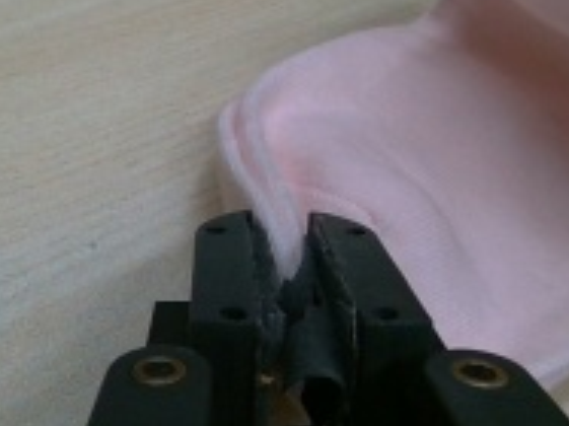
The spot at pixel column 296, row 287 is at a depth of 4 inches.
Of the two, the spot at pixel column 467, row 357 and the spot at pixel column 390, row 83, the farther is the spot at pixel column 390, row 83.
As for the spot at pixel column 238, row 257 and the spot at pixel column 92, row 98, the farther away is the spot at pixel column 92, row 98.
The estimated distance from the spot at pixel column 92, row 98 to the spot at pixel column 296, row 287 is 3 inches.
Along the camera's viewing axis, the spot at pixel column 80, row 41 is 5 inches out.
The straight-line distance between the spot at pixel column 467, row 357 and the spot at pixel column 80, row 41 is 4 inches.
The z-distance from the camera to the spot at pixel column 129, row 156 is 5 inches.
